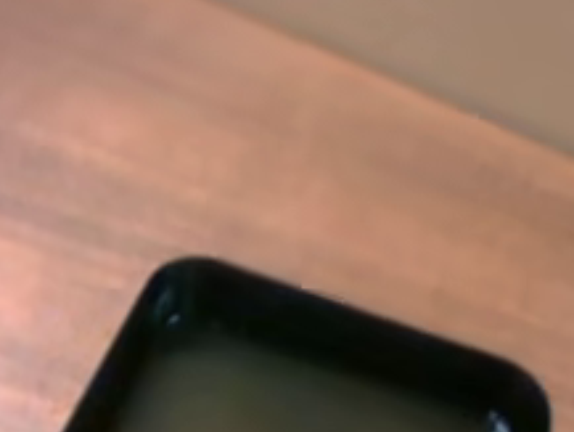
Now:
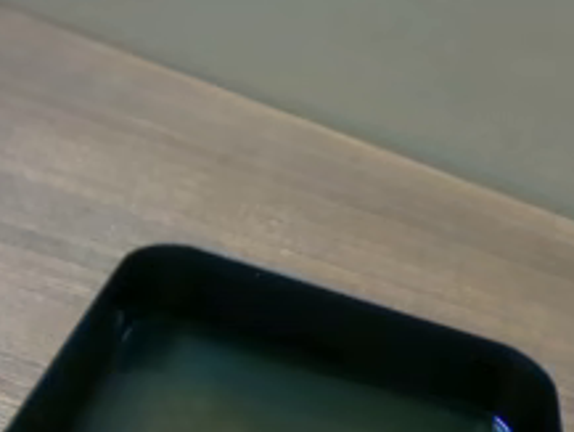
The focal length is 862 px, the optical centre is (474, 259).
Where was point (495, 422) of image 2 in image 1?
[496, 425]
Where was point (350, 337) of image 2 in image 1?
[362, 346]
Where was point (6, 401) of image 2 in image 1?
[48, 406]
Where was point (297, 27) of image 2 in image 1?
out of view
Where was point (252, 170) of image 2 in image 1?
[290, 131]
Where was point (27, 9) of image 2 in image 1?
out of view
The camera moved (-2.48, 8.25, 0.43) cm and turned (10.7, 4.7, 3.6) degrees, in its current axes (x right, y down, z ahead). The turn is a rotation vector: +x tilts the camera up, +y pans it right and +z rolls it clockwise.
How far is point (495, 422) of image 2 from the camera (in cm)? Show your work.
In image 1: (496, 425)
Lens distortion: small
Without the rotation = (496, 425) rotated by (-10.7, -4.7, -3.6) degrees = (441, 601)
Disparity in y = 601 − 422 = 179 px
Pixels from centre = 601 − 259 = 342 px
Depth = (focal length × move down − pixels from centre × move ahead) ÷ disparity = (862 × 8.25 − 342 × 0.43) ÷ 179 = (7111.5 − 147.06) ÷ 179 = 6964.44 ÷ 179 = 38.9 cm
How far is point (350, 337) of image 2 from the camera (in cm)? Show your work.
In image 1: (362, 346)
Lens distortion: small
Without the rotation = (362, 346) rotated by (-10.7, -4.7, -3.6) degrees = (294, 526)
Disparity in y = 526 − 337 = 189 px
Pixels from centre = 526 − 259 = 267 px
Depth = (focal length × move down − pixels from centre × move ahead) ÷ disparity = (862 × 8.25 − 267 × 0.43) ÷ 189 = (7111.5 − 114.81) ÷ 189 = 6996.69 ÷ 189 = 37.0 cm
